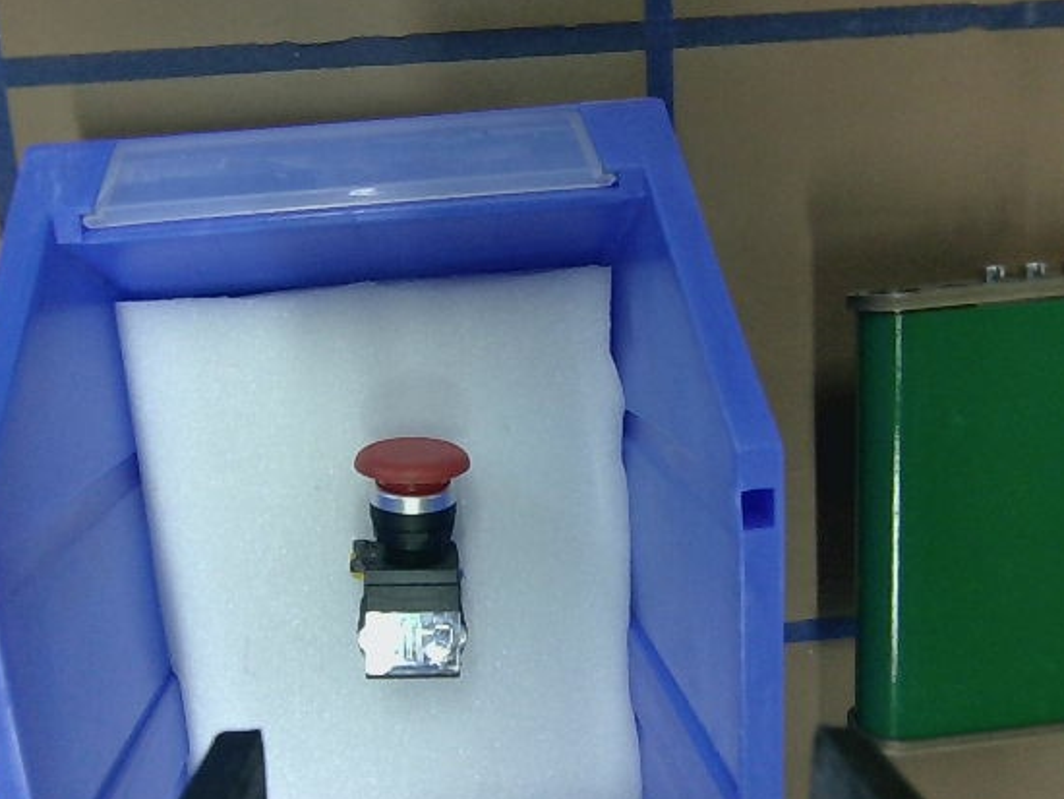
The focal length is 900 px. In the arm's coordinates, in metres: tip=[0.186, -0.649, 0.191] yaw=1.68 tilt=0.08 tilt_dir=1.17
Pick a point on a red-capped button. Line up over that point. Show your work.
Red-capped button: pixel (405, 465)
Where the gripper would land: (481, 514)
Offset right in the image: about -0.026 m
Offset up in the image: about 0.026 m
Image right, in the arm's axes = (cos(yaw), sin(yaw)) = (cos(1.68), sin(1.68)) = (-0.109, 0.994)
Image up, in the arm's axes = (-sin(yaw), cos(yaw)) = (-0.994, -0.109)
Move = offset right * image right + offset up * image up = -0.026 * (-0.109, 0.994) + 0.026 * (-0.994, -0.109) = (-0.023, -0.029) m
Goal = tip + move = (0.186, -0.649) + (-0.023, -0.029) = (0.163, -0.678) m
Distance to move = sqrt((-0.023)^2 + (-0.029)^2) = 0.037 m
Lined up before the move (within 0.02 m)? 0.037 >= 0.02, so no
